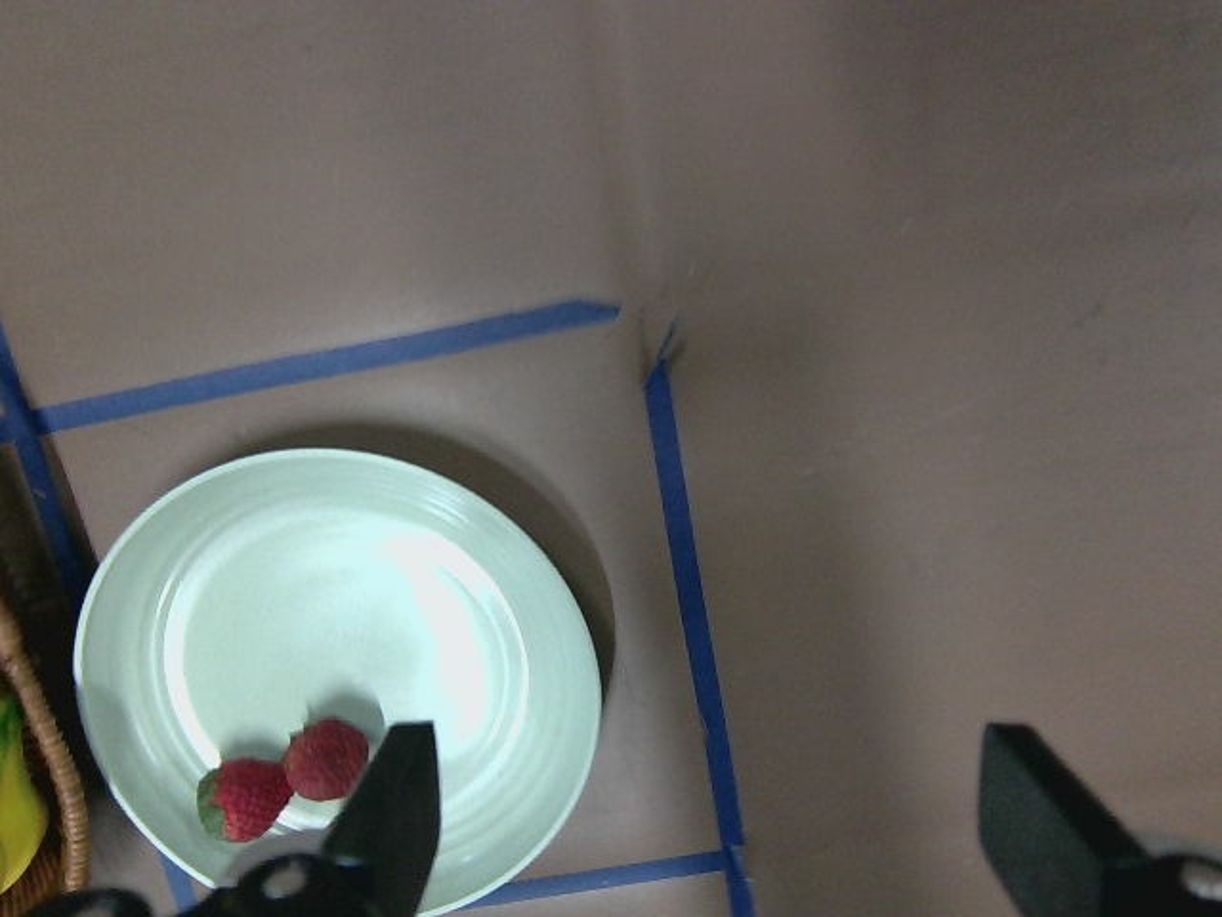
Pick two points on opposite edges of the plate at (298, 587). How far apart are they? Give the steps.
Physical span ≈ 19.7 cm
Edge pixels: (77, 641), (600, 710)
Span in pixels = √((600 - 77)² + (710 - 641)²) = 528 px
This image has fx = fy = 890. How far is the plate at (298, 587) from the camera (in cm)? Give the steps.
Depth = focal length · physical span / span in pixels = 890 · 19.7 / 528 = 33.2 cm
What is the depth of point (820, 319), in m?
0.32
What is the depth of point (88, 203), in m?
0.32
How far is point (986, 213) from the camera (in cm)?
31.4
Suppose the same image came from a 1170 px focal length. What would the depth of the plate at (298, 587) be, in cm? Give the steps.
Depth = focal length · physical span / span in pixels = 1170 · 19.7 / 528 = 43.7 cm
